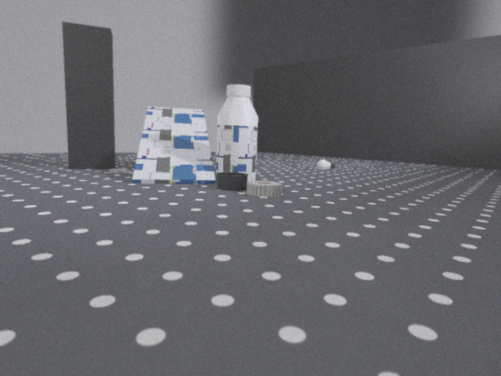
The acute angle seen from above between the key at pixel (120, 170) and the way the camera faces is 53 degrees.
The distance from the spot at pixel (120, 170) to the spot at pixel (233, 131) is 19 cm.
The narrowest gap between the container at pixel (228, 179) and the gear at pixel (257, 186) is 1 cm.
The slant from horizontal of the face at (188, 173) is 25 degrees.
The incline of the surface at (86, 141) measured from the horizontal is 90 degrees.
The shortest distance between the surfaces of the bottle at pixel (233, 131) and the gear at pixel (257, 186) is 5 cm.
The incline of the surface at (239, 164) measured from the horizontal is 90 degrees.
